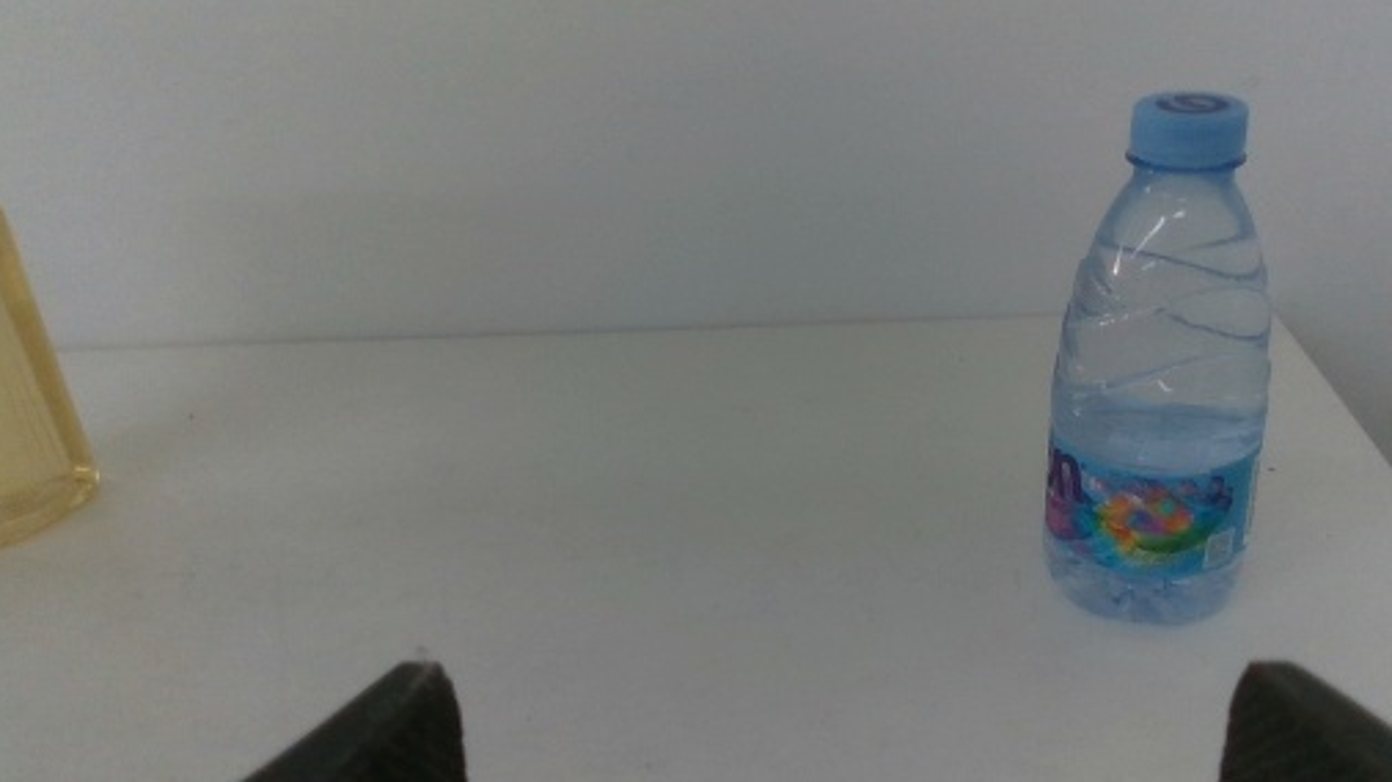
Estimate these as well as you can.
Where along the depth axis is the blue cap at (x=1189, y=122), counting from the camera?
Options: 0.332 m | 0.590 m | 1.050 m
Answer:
0.332 m
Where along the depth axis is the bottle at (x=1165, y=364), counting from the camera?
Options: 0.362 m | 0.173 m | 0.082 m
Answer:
0.362 m
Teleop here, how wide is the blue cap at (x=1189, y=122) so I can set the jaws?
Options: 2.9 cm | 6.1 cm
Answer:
2.9 cm
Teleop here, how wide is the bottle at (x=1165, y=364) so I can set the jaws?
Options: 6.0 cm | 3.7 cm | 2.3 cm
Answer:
6.0 cm
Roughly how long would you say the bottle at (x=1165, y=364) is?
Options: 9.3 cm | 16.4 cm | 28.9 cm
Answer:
16.4 cm
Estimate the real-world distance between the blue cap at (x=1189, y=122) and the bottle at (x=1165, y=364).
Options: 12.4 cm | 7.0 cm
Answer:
7.0 cm
